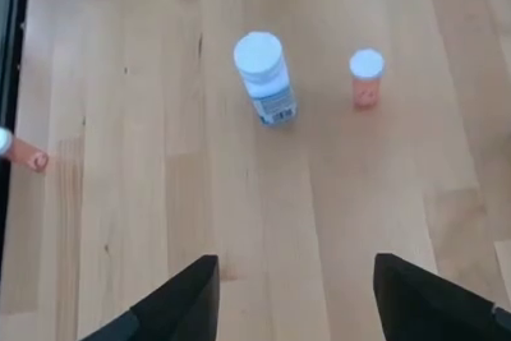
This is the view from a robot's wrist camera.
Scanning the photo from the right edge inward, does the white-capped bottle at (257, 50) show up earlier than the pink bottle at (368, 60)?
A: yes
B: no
B
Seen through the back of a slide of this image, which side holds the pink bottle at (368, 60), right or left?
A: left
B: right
A
